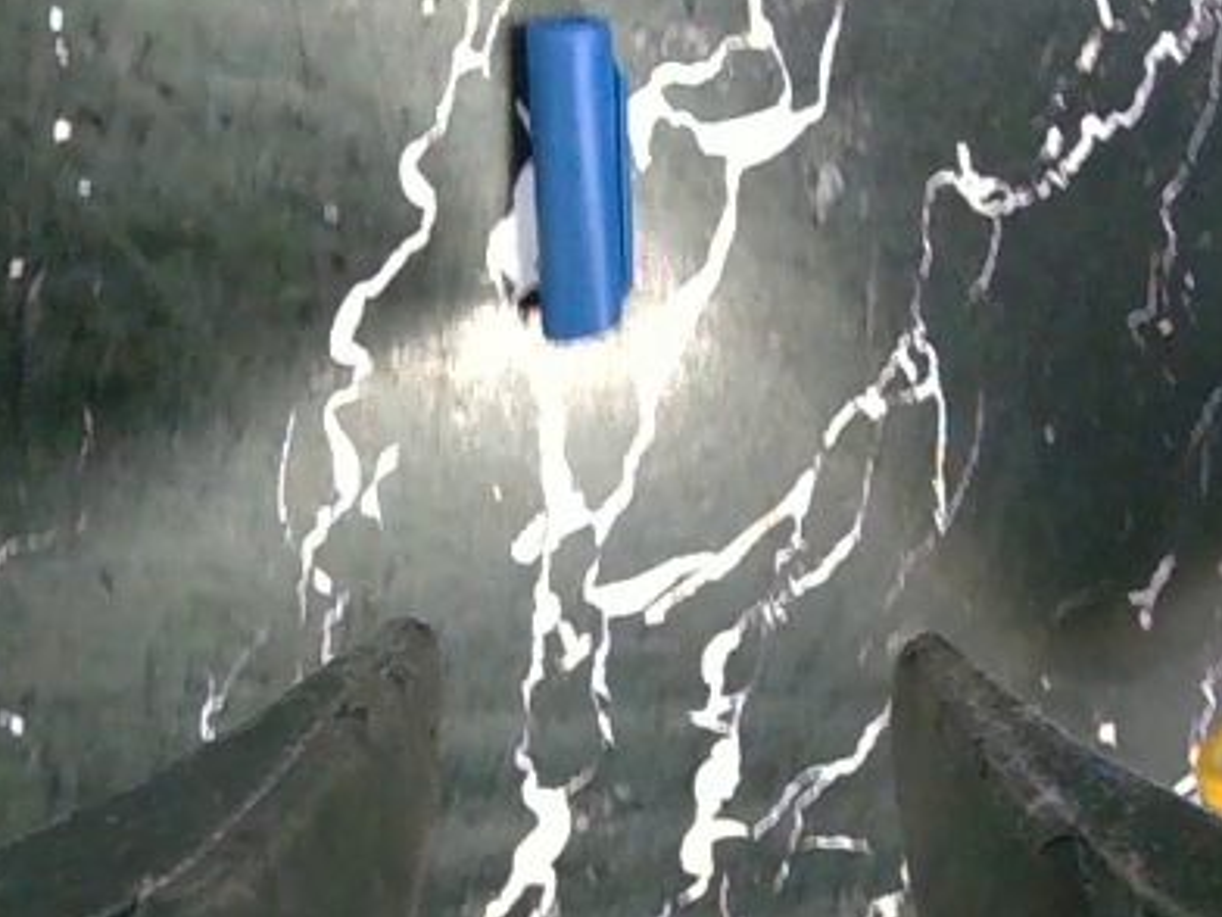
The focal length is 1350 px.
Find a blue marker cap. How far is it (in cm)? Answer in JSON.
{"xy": [568, 169], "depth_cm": 17.7}
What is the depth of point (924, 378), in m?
0.228
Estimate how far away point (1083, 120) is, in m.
0.219
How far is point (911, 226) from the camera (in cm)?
21.3
